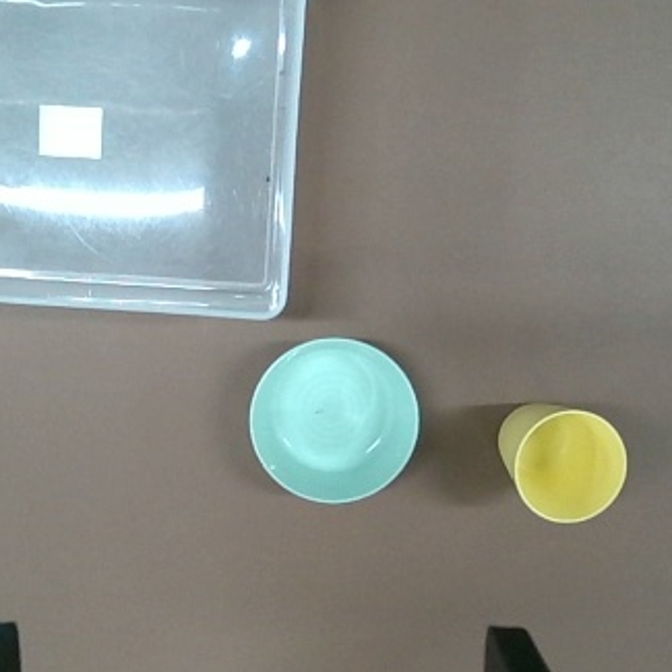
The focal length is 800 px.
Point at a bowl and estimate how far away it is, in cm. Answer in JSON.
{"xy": [333, 410], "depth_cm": 61.4}
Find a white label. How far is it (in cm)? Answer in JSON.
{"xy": [69, 127], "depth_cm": 57.9}
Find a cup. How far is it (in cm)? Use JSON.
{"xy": [565, 455], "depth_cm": 61.3}
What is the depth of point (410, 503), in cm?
62.7
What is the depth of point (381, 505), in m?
0.627
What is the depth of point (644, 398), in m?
0.615
